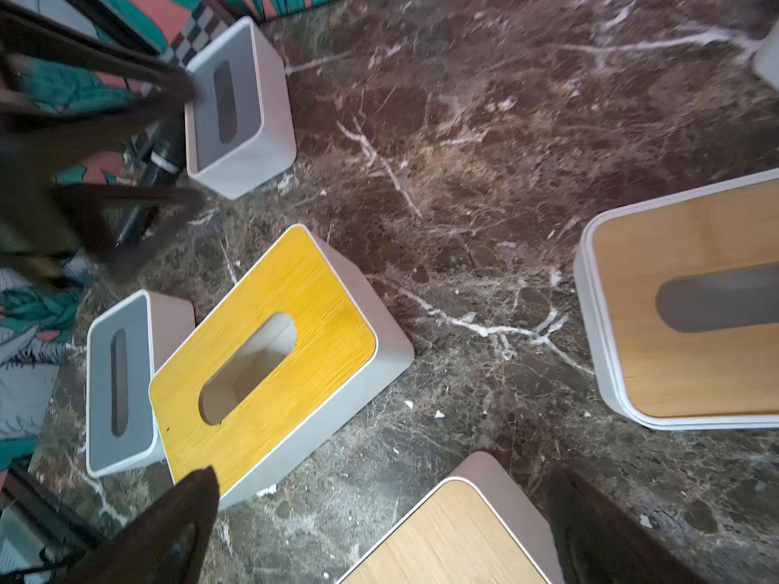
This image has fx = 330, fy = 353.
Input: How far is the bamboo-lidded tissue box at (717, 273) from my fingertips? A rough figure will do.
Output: 22 cm
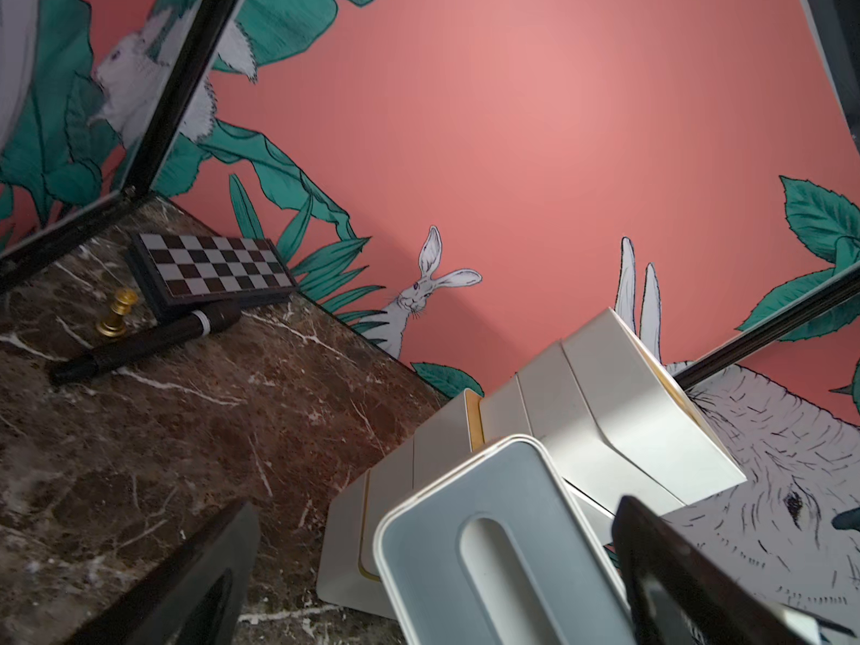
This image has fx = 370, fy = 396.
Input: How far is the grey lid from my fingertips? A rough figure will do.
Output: 17 cm
